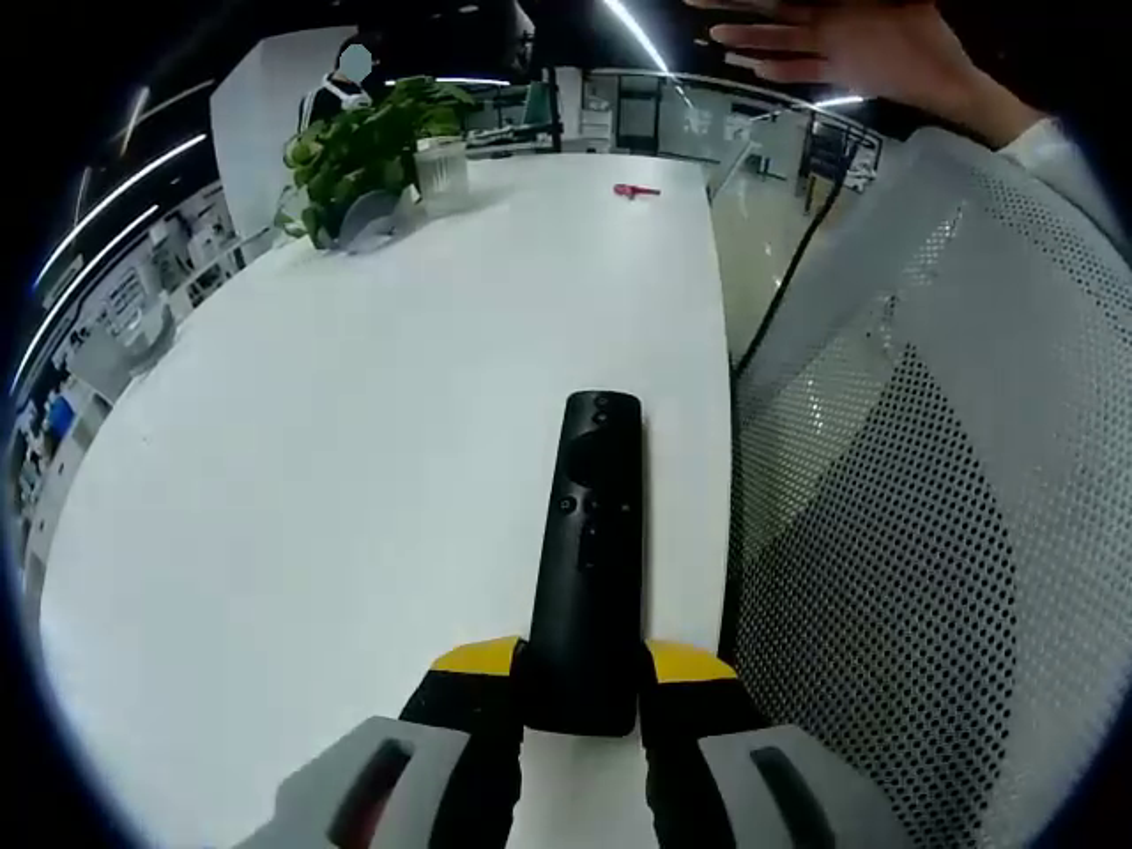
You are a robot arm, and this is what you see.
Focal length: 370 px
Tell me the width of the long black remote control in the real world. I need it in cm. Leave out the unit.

3.5

